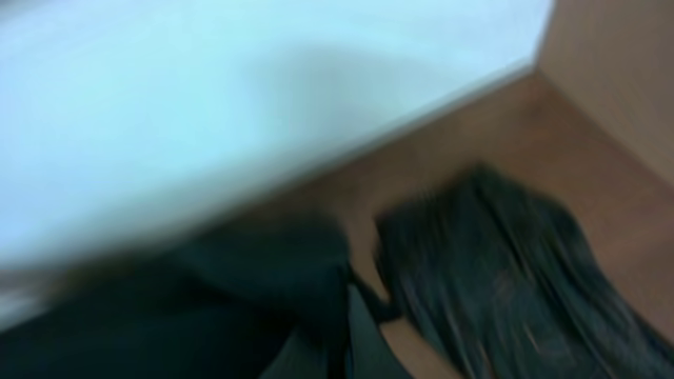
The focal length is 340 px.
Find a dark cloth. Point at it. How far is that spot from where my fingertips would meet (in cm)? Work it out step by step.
Where the fingertips would meet: pixel (333, 313), depth ≈ 9.5 cm
Dark cloth: pixel (507, 296), depth ≈ 39.6 cm
Forward = object depth - fingertip depth = 39.6 - 9.5 = 30.1 cm
Right of the fingertips ≈ 20.2 cm
Down from the fingertips ≈ 9.2 cm
Straight-line distance = √(forward² + right² + down²) = √(30.1² + 20.2² + 9.2²) = 37.4 cm
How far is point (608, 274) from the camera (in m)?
0.422
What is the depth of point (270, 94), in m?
0.431
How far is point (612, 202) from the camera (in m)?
0.463
